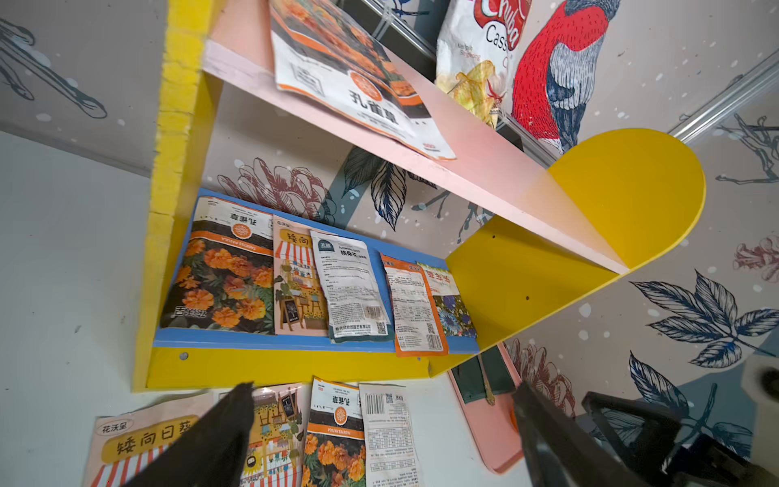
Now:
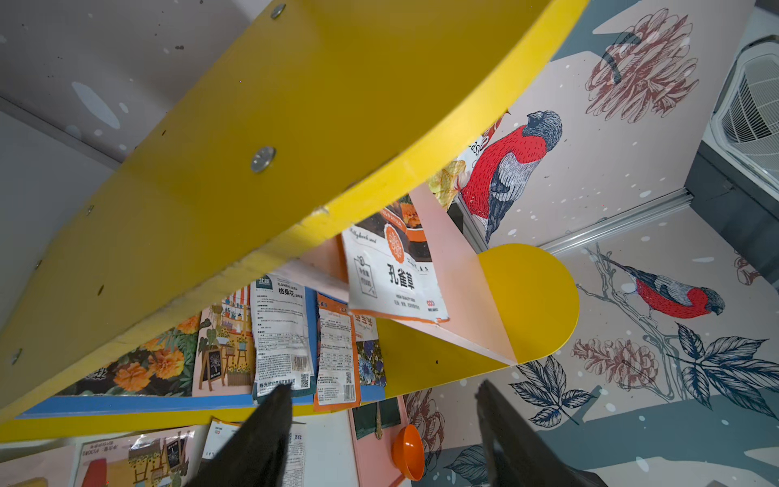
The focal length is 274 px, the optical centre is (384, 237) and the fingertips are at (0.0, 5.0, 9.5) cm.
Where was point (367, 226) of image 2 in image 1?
[321, 61]
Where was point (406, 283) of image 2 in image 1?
[383, 114]
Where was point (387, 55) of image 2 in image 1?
out of view
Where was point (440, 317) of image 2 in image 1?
[442, 156]
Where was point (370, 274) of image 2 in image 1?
[318, 83]
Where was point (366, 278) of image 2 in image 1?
[309, 81]
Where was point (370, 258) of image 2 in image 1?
[320, 76]
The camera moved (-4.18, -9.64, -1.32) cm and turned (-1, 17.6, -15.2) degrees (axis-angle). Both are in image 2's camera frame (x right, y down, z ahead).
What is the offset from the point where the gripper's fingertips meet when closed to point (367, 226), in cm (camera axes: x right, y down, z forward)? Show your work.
Match in image 1: (321, 61)
Lens distortion: small
With the camera's turn undone = (321, 61) rotated by (1, -17.6, 15.2) degrees = (280, 13)
Parallax in y = 13 - 226 = -213 px
Pixels from centre = 13 - 237 = -224 px
Depth = (focal length · move down - pixels from centre · move ahead) / parallax = (274 · (-9.64) - (-224) · (-1.32)) / (-213) = (-2641.36 - 295.68) / (-213) = -2937.04 / (-213) = 13.8 cm
Right of the camera = (x - centre x) · depth / focal length = (367 - 384) · 13.8 / 274 = -0.9 cm
Down from the camera = (y - centre y) · depth / focal length = (226 - 237) · 13.8 / 274 = -0.6 cm
From the fingertips = (right, down, depth) - fingertips = (-0.9, -0.6, 13.8) - (0.0, 5.0, 9.5) = (-0.9, -5.6, 4.3) cm
Is that point where the fingertips would close? no
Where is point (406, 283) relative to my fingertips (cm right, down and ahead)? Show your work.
Match in image 1: (383, 114)
Lens distortion: small
With the camera's turn undone = (383, 114) rotated by (1, -17.6, 15.2) degrees = (332, 97)
Parallax in y = 97 - 283 = -186 px
Pixels from centre = 97 - 237 = -140 px
Depth = (focal length · move down - pixels from centre · move ahead) / parallax = (274 · (-9.64) - (-140) · (-1.32)) / (-186) = (-2641.36 - 184.8) / (-186) = -2826.16 / (-186) = 15.2 cm
Right of the camera ≈ 1.2 cm
Down from the camera ≈ 2.4 cm
From the fingertips = (right, down, depth) - fingertips = (1.2, 2.4, 15.2) - (0.0, 5.0, 9.5) = (1.2, -2.6, 5.7) cm
Is that point where the fingertips would close? no
